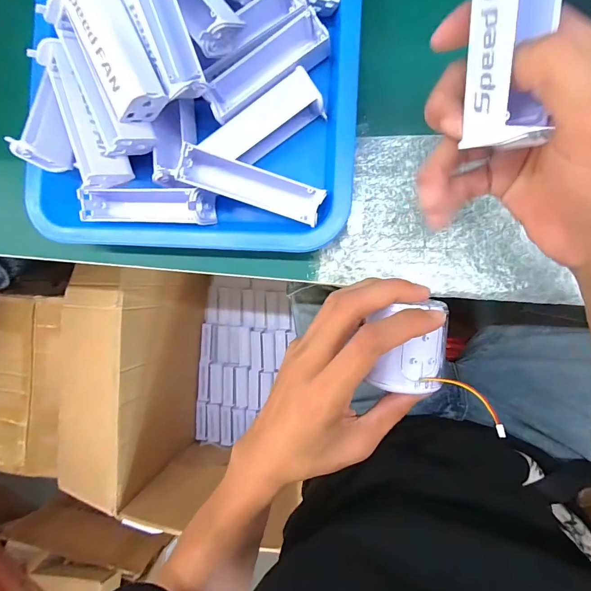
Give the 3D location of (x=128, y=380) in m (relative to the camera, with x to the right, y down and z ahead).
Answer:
(-0.319, 0.162, 0.722)

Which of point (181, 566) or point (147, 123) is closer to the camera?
point (147, 123)

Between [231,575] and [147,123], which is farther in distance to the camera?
[231,575]

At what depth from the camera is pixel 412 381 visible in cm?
22.3

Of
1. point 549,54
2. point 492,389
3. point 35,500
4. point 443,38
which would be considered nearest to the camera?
point 549,54

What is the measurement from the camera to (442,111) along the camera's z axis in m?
0.182

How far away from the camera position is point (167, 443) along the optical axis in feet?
2.807

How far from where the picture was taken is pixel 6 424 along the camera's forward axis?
0.830 m

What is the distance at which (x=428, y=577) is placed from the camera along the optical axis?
9.70 inches

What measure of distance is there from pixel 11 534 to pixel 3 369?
1.435 ft

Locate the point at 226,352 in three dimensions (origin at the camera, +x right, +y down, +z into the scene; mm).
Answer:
(-186, 154, 1010)

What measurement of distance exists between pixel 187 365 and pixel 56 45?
0.784m

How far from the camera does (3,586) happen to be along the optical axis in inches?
33.04

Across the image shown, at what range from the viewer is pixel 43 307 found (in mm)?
814

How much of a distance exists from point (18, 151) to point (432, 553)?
0.431 meters

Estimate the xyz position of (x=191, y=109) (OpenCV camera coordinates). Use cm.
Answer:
(-8.3, -15.0, 28.6)

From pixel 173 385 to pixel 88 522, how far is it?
1.457ft

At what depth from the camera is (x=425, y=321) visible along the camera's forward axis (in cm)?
19.8

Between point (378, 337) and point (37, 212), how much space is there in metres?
0.286

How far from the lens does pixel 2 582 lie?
84.8cm

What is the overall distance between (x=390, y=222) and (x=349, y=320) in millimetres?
99

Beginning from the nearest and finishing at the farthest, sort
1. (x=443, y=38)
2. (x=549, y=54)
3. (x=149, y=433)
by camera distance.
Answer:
1. (x=549, y=54)
2. (x=443, y=38)
3. (x=149, y=433)

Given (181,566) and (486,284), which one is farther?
(181,566)
